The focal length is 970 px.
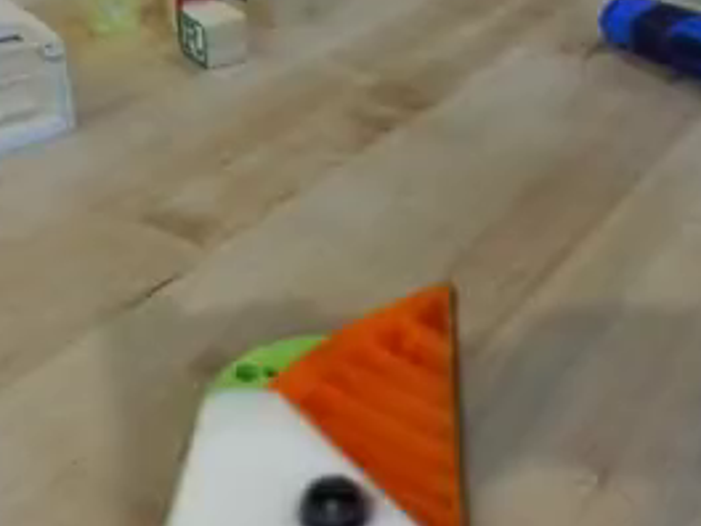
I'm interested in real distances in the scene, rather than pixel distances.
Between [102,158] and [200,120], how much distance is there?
0.207ft

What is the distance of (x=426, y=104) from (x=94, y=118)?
7.52 inches

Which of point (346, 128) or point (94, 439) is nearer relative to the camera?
point (94, 439)

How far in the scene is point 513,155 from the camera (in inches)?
21.69

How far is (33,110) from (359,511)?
0.470 m

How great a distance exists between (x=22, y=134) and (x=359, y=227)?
0.185 metres

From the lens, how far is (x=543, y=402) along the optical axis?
1.289 ft

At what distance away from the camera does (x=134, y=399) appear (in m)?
0.387

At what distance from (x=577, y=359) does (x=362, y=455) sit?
0.309m

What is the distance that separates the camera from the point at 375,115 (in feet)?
1.899

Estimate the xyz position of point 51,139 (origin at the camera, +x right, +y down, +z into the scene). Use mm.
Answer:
(-157, -65, 537)

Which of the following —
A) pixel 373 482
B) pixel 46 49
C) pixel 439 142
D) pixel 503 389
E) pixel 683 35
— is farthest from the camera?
pixel 683 35

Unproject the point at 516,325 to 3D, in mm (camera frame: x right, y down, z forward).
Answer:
(75, 28, 431)

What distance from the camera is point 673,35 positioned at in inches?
24.78

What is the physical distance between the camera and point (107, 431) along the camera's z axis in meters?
0.373

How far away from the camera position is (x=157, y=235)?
47.4cm

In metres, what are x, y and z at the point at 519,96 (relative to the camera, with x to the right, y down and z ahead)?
(0.108, -0.106, 0.609)

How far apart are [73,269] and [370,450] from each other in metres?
0.350

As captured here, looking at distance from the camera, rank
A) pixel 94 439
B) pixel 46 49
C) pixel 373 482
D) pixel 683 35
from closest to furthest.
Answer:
pixel 373 482 → pixel 94 439 → pixel 46 49 → pixel 683 35

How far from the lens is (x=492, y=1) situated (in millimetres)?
729

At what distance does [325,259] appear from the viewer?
464mm

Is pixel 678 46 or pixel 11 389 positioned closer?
pixel 11 389
